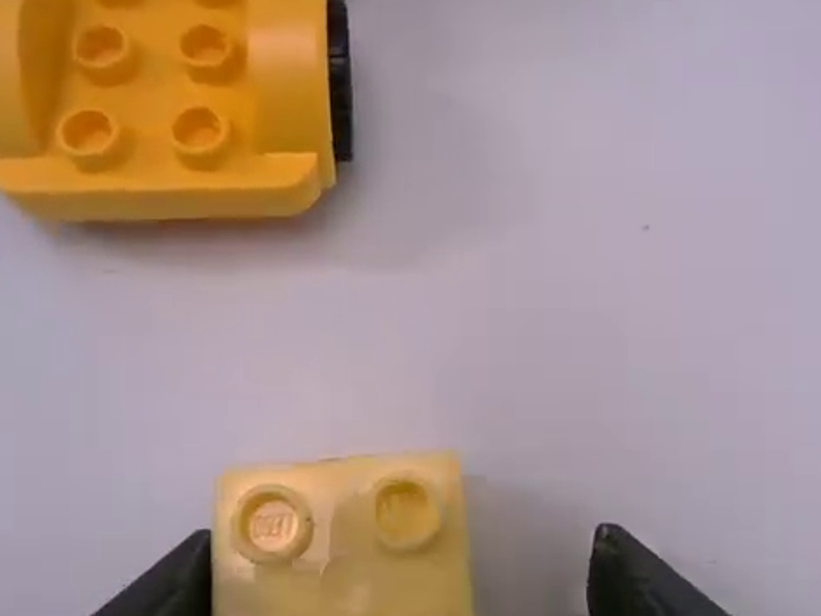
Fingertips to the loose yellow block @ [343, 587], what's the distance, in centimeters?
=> 1.5 cm.
